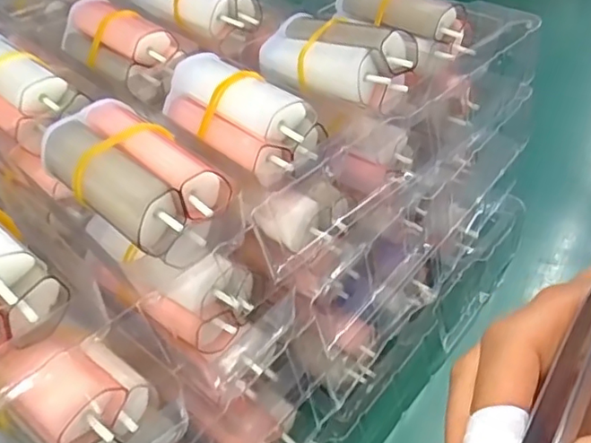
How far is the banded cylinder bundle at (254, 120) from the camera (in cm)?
21.3
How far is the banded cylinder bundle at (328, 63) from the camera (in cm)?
23.0
